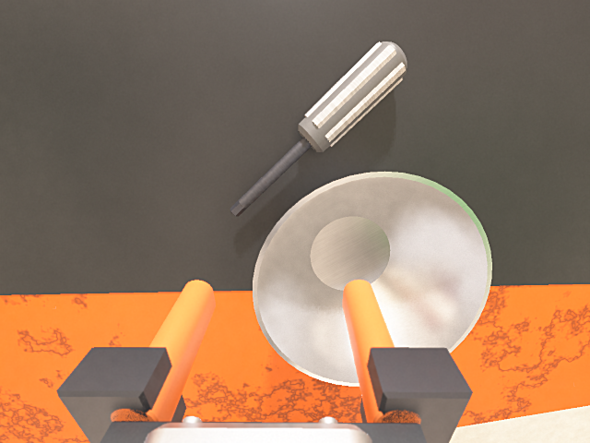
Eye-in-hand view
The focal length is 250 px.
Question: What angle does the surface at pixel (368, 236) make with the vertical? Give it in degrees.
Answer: 90 degrees.

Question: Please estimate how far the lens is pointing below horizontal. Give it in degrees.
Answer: 74 degrees.

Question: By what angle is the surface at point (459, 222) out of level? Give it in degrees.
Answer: 67 degrees.

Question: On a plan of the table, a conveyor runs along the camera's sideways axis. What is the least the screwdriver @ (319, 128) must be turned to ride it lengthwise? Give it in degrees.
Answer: 43 degrees.

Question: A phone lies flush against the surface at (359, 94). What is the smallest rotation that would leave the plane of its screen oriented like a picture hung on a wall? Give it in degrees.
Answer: 82 degrees.

